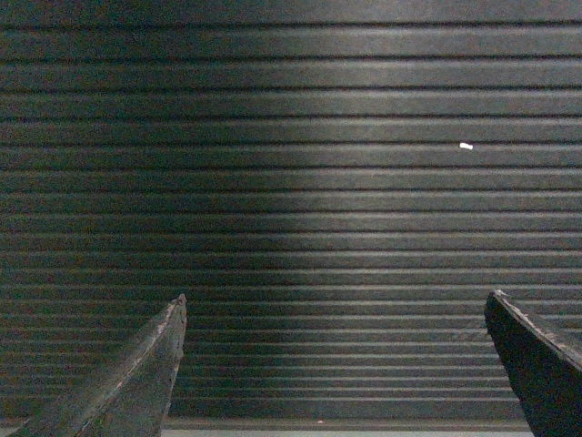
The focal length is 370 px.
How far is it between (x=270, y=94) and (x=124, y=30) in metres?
0.116

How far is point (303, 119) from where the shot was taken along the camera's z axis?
0.297 metres

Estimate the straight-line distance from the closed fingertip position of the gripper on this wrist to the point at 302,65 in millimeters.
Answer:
227

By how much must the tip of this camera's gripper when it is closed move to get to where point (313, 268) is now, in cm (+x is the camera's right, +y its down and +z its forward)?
(0.7, 1.9, 26.4)

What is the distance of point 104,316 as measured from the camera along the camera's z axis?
0.391 metres

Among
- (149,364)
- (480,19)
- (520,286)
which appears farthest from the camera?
(520,286)

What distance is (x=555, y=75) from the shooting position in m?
0.280

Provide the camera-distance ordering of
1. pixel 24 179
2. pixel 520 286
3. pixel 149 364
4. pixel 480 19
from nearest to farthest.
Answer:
pixel 149 364, pixel 480 19, pixel 24 179, pixel 520 286

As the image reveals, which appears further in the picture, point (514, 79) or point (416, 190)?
point (416, 190)

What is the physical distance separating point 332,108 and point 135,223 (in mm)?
208

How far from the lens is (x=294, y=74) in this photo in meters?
0.279

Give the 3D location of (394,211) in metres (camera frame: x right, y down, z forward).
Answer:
(0.090, -0.013, 0.341)

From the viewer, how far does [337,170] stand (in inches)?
12.51

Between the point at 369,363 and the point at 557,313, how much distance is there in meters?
0.211

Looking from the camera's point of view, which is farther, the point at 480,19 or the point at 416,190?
the point at 416,190

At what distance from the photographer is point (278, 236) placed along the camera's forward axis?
0.348 m

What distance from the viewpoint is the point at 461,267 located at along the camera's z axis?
14.46 inches

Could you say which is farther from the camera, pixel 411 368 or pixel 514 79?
pixel 411 368

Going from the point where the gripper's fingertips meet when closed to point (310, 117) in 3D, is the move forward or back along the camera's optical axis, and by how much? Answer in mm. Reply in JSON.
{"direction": "forward", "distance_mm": 195}

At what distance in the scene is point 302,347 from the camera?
0.417m

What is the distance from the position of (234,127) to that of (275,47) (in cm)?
6.9

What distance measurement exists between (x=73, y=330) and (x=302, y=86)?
1.176 feet

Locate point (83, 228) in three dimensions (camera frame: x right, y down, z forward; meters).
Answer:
(-0.204, 0.003, 0.344)

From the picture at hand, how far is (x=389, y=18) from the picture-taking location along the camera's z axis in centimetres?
26.4

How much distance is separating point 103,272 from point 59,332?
10.6 cm

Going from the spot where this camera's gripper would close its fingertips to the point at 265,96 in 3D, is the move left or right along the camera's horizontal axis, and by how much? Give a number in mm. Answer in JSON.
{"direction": "left", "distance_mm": 35}

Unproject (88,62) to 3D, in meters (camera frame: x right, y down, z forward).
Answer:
(-0.161, -0.126, 0.279)
